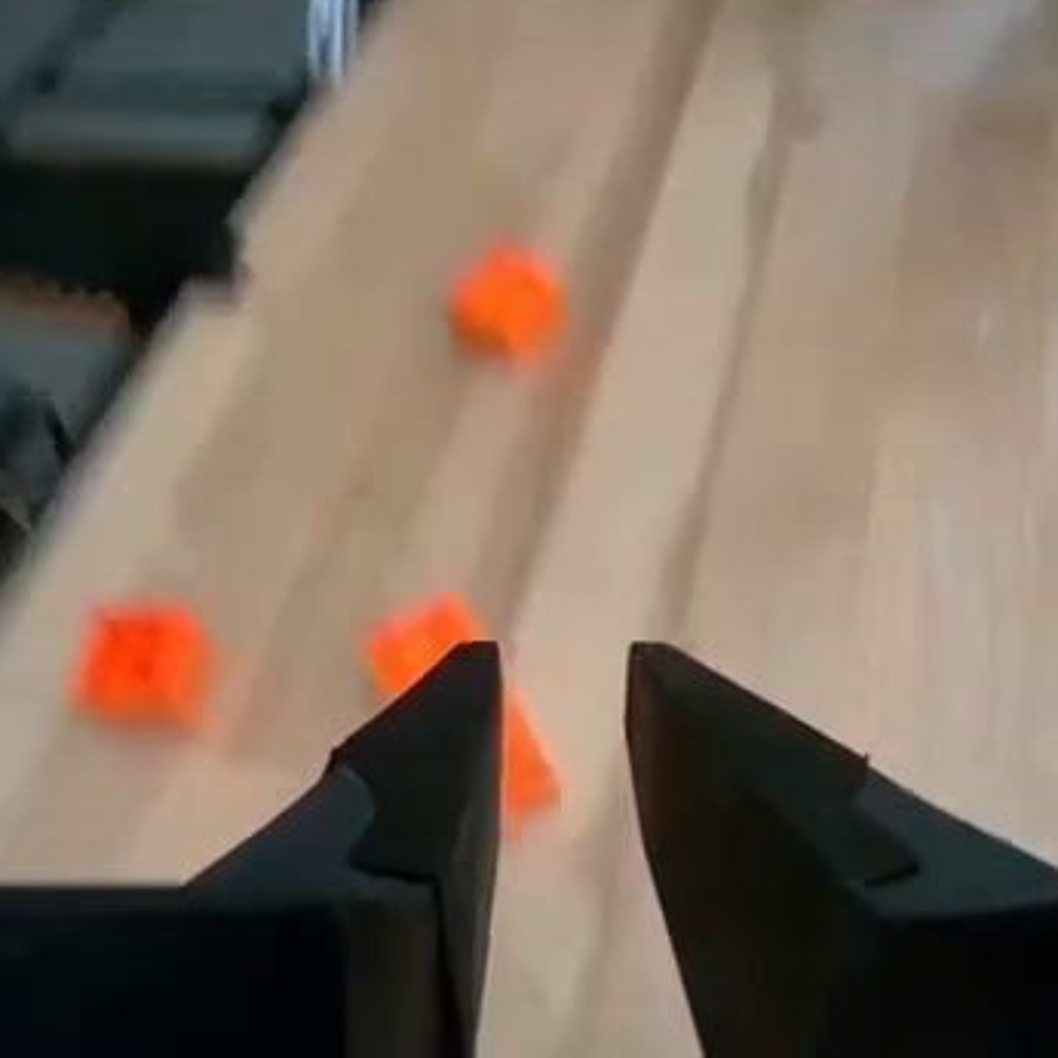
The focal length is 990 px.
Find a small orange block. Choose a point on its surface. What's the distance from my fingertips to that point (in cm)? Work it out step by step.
Where the fingertips would meet: at (575, 678), depth ≈ 10.9 cm
Small orange block: at (510, 286), depth ≈ 37.7 cm
Forward = object depth − fingertip depth = 37.7 − 10.9 = 26.8 cm
Right of the fingertips ≈ 0.1 cm
Down from the fingertips ≈ -10.4 cm
Total distance = √(forward² + right² + down²) = √(26.8² + 0.1² + (-10.4)²) = 28.7 cm
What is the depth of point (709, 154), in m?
0.430
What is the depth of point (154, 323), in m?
0.442
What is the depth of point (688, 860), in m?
0.085
